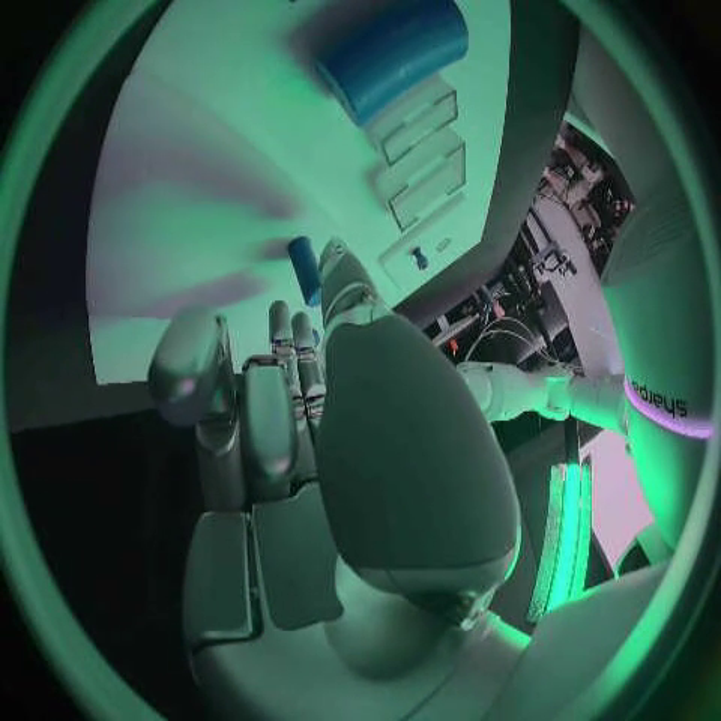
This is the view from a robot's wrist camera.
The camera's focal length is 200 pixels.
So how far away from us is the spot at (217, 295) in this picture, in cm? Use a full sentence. From the lens, the spot at (217, 295) is about 13.3 centimeters away.
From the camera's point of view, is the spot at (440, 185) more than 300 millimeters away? no
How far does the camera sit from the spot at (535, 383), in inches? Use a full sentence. The depth of the spot at (535, 383) is 15.1 inches.
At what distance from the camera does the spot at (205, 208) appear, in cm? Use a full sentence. The camera sees the spot at (205, 208) at a depth of 7.9 centimeters.
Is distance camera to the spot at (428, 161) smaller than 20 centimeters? yes
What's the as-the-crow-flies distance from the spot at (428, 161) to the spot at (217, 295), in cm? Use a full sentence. Between the spot at (428, 161) and the spot at (217, 295), the distance is 17.4 centimeters.
